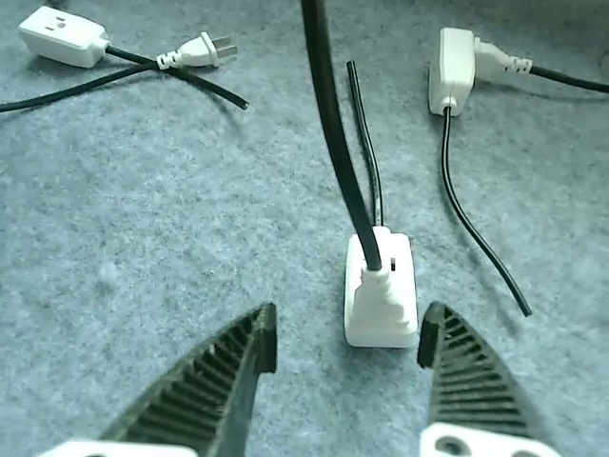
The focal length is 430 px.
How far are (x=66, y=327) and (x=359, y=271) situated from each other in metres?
0.14

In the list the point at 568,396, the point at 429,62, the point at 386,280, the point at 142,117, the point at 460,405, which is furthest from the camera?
the point at 429,62

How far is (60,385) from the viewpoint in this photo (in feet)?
0.60

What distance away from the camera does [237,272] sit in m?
0.21

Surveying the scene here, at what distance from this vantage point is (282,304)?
201 millimetres

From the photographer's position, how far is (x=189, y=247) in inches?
8.60

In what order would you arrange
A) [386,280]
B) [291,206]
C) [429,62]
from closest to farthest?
[386,280] < [291,206] < [429,62]

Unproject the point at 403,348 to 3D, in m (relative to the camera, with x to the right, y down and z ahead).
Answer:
(0.039, 0.053, 0.190)

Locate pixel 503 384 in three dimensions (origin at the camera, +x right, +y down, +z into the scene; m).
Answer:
(0.038, 0.032, 0.088)

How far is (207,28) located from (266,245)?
193 mm

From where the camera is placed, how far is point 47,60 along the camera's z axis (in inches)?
11.82

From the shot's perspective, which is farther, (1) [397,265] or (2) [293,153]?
(2) [293,153]

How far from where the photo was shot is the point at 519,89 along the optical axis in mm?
277

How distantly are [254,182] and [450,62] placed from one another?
0.434 feet

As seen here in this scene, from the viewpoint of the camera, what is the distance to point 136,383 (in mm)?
184

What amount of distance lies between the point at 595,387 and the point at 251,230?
0.17 m

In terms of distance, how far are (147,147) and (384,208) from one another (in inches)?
5.63

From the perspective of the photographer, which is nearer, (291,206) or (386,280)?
(386,280)

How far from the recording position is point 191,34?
0.31 meters

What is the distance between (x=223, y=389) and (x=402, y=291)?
10.2 centimetres

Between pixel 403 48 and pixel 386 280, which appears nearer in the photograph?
pixel 386 280

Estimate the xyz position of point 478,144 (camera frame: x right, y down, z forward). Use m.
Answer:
(0.096, -0.050, 0.252)

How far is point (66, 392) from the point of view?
7.20 inches
